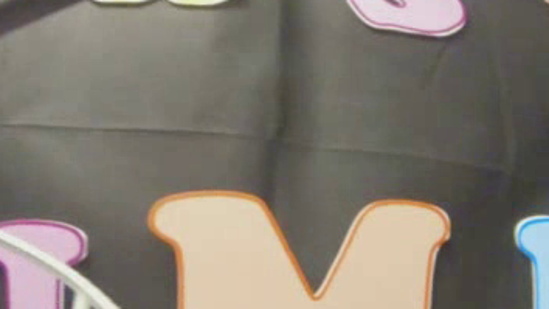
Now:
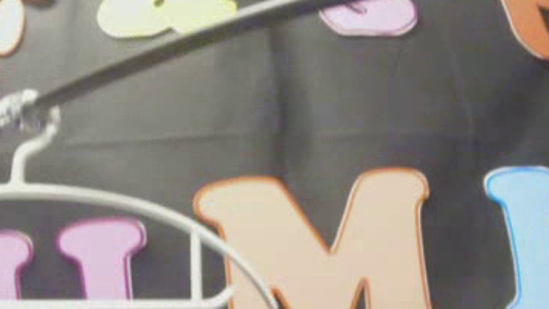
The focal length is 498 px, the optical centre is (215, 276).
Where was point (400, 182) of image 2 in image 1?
[416, 219]
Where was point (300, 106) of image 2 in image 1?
[306, 107]
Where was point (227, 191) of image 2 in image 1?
[194, 205]
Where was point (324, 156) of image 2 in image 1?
[326, 173]
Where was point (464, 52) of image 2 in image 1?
[514, 69]
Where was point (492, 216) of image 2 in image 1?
[518, 272]
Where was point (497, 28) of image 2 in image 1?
out of view
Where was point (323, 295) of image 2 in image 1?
out of view
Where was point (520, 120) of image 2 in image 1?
out of view
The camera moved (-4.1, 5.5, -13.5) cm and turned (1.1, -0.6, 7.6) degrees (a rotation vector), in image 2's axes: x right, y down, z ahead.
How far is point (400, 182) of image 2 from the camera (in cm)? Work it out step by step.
In image 1: (416, 219)
Lens distortion: too large to triangulate
Depth: about 68.0 cm
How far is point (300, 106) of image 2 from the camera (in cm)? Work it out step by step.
In image 1: (306, 107)
Lens distortion: too large to triangulate
Depth: about 69.6 cm
